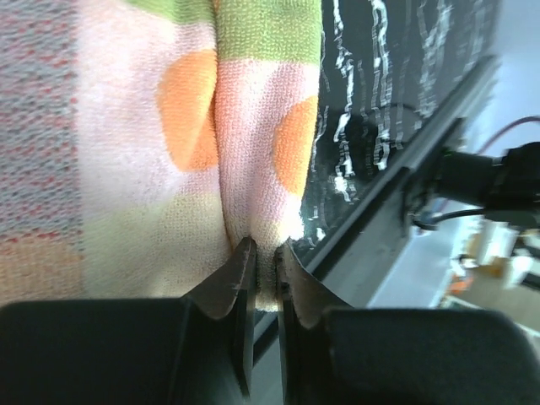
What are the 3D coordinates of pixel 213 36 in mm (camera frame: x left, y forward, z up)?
(20, 114, 59)

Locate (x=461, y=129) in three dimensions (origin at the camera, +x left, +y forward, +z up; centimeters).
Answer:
(-26.9, 46.1, 10.8)

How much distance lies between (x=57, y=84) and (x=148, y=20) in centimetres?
3.4

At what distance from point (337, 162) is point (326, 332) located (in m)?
0.212

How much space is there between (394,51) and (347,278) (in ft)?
0.659

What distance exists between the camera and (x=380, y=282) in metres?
0.394

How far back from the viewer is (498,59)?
560mm

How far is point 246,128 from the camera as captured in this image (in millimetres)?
125

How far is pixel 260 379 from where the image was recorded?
244 millimetres

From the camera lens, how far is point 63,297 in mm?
94

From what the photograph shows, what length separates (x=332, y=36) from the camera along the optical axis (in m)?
0.194

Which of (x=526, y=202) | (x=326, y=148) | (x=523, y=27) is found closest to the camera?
(x=326, y=148)

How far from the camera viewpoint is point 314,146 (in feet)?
0.695

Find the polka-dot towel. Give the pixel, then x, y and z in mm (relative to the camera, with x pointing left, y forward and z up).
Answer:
[169,126], at (34, 111, 27)

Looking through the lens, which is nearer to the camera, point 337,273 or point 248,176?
point 248,176

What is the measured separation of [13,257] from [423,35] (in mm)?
336

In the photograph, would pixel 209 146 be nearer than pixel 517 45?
Yes

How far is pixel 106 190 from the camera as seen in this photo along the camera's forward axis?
0.317ft
